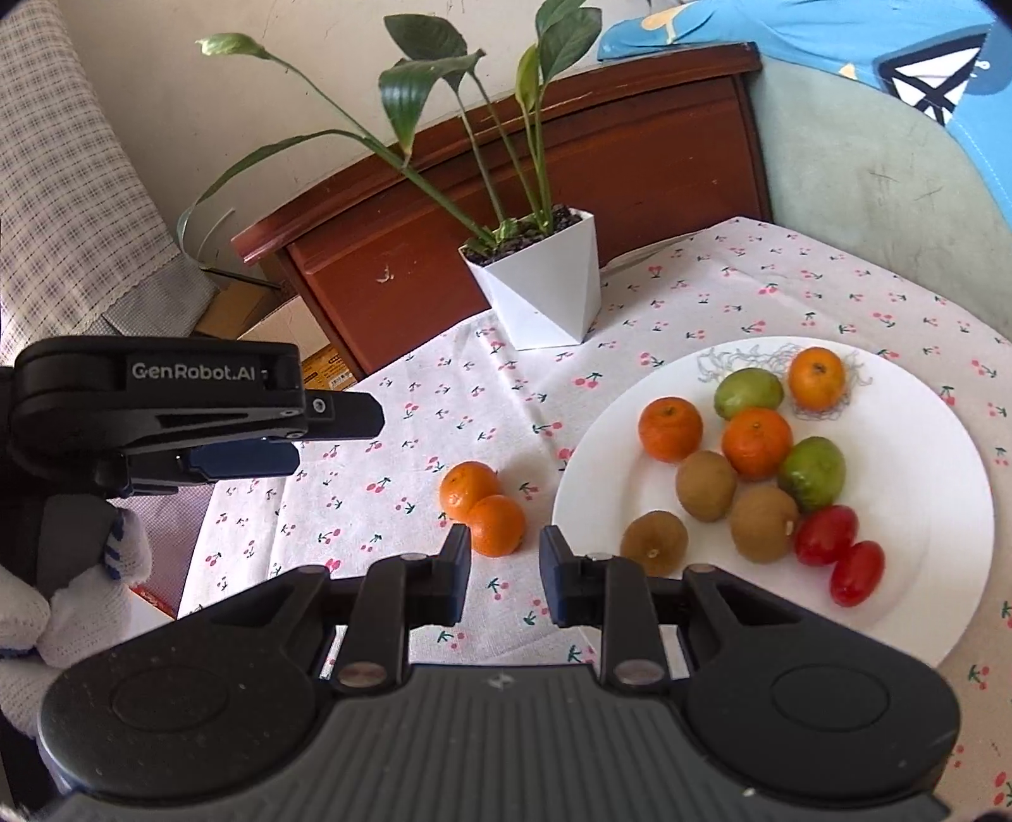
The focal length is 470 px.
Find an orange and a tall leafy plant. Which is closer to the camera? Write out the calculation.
Orange: at (669, 423), depth ≈ 20.5 cm
Tall leafy plant: at (434, 47), depth ≈ 27.4 cm
Comparison: 20.5 < 27.4
Closer to the camera: orange
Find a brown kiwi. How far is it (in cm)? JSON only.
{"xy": [708, 480], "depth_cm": 17.8}
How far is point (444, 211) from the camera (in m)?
0.35
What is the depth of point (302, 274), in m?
0.36
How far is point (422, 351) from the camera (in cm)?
41.3
